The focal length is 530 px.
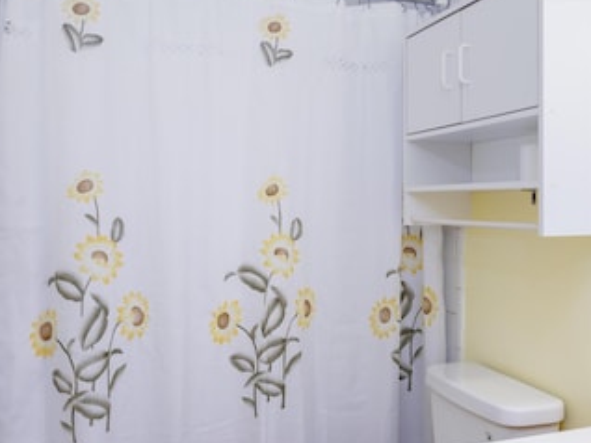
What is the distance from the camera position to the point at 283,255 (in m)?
1.66

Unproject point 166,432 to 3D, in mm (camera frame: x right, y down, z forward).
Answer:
(-388, 626, 1558)

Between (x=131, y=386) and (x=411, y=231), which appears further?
(x=411, y=231)

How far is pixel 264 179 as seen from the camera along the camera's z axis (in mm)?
1640

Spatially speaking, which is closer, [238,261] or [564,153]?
[564,153]

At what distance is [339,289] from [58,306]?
858 millimetres

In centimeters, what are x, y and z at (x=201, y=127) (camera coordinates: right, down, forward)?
(-29, -29, 157)

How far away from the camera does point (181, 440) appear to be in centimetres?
157

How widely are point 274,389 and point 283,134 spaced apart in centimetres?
80

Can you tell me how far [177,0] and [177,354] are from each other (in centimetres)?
105

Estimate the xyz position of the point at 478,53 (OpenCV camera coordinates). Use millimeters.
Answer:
(470, -437, 1379)

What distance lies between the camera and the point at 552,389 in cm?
148

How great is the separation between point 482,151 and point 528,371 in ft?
2.25

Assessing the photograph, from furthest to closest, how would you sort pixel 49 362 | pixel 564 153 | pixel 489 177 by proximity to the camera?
1. pixel 489 177
2. pixel 49 362
3. pixel 564 153

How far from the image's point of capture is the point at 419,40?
5.32ft

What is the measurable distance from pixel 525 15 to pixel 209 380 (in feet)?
4.24

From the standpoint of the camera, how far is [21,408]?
4.62ft

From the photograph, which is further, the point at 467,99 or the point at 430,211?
the point at 430,211

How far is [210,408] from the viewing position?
160 cm

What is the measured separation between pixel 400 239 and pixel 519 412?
640mm

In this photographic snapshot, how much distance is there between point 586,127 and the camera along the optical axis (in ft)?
4.04

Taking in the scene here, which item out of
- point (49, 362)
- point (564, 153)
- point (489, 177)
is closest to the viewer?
point (564, 153)

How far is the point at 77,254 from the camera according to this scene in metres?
1.44
